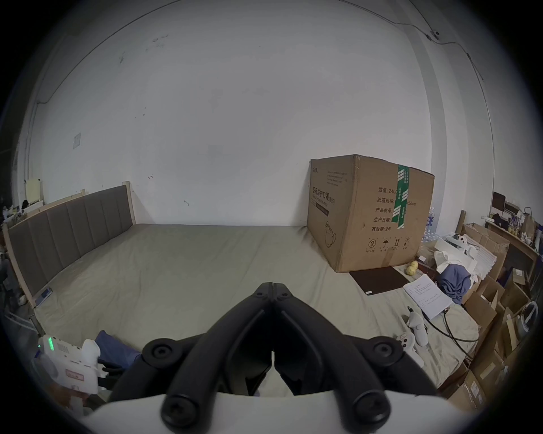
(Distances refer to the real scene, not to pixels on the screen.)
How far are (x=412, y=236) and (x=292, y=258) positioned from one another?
63.7 cm

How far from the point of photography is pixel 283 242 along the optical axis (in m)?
0.92

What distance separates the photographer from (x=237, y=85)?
0.88 meters

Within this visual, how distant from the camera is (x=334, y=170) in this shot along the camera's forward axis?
689mm

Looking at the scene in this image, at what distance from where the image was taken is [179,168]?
1043 mm

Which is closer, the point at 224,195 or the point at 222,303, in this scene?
the point at 222,303

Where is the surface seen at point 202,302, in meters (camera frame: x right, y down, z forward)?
(-0.225, 0.280, 0.452)

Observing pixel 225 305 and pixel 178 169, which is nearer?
pixel 225 305

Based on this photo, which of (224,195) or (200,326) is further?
(224,195)

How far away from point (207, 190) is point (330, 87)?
1.22 m

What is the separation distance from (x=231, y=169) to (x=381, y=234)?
0.98 m

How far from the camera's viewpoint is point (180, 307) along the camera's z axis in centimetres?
41.0

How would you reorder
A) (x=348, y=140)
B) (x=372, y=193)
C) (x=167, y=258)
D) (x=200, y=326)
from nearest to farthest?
(x=200, y=326) → (x=372, y=193) → (x=167, y=258) → (x=348, y=140)

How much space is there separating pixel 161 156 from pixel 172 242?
2.268ft

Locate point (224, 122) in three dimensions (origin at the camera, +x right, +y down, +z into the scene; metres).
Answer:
(-0.329, -0.661, 0.971)

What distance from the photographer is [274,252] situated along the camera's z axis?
2.629 ft

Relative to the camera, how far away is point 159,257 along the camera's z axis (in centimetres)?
66.7

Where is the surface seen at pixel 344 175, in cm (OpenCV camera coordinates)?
(29.6, -16.8, 59.8)

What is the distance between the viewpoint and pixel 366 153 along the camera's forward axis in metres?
1.07

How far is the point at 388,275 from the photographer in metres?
0.58

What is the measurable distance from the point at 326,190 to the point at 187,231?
3.010ft

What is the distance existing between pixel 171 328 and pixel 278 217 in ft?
3.23

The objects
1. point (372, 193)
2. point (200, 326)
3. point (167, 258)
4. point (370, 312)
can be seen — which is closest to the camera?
point (200, 326)
